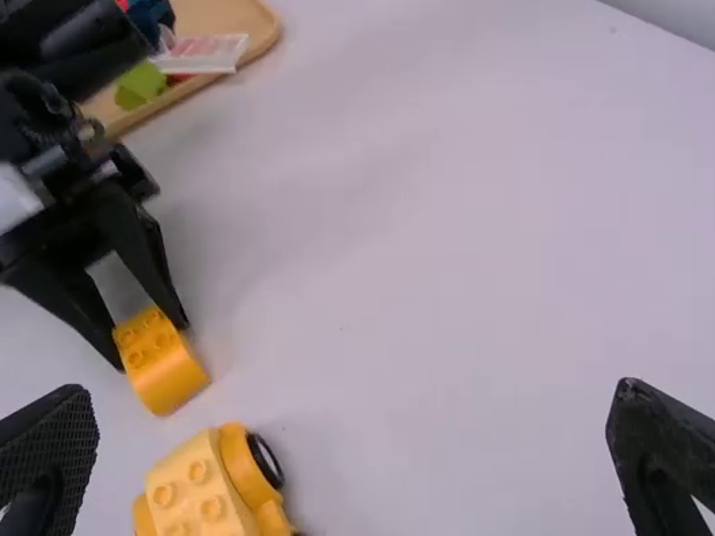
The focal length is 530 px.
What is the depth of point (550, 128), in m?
0.333
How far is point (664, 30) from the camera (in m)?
0.362
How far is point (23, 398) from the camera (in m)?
0.310
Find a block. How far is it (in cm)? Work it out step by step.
Position in the image: (164, 373)
Edges: (132, 319), (183, 403)
Span in the image = √((183 − 132)² + (403 − 319)²) = 98 px
Actual span ≈ 5.4 cm
Depth = focal length × actual span ÷ span in the image = 530 × 5.4 ÷ 98 = 29.2 cm
